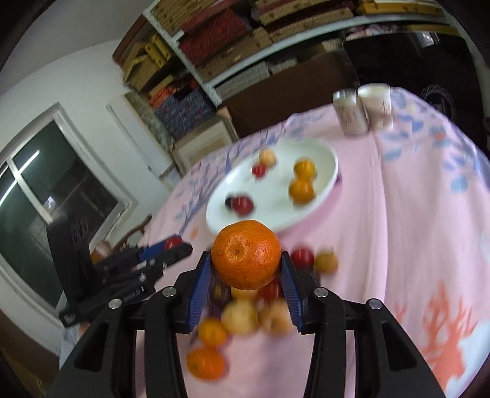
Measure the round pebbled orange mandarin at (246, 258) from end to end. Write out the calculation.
True size ≈ 4.4 cm
Opposite edges: (246, 220), (246, 290)
Size in pixels = 290 − 220 = 70 px
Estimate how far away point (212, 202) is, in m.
0.386
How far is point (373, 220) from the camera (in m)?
0.195
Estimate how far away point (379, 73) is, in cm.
59.8
